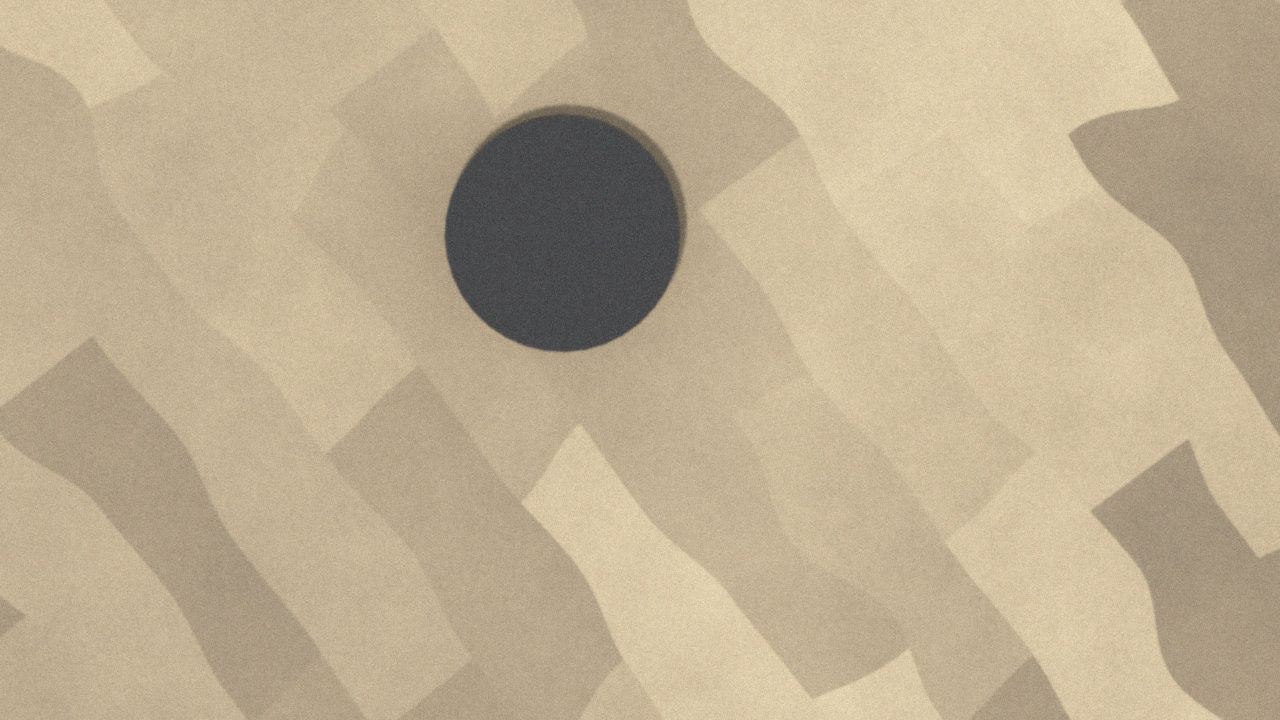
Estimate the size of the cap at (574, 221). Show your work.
Physical size ≈ 3.9 cm
Edge pixels: (479, 317), (646, 150)
Size in pixels = √((646 − 479)² + (317 − 150)²) = 236 px
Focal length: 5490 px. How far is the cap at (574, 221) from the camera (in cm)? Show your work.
Distance = focal length × physical size ÷ size in pixels = 5490 × 3.9 ÷ 236 = 90.7 cm
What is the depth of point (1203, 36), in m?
0.917
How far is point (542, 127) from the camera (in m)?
0.900
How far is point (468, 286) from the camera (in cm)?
90.2
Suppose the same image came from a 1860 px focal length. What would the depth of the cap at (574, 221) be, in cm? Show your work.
Distance = focal length × physical size ÷ size in pixels = 1860 × 3.9 ÷ 236 = 30.7 cm
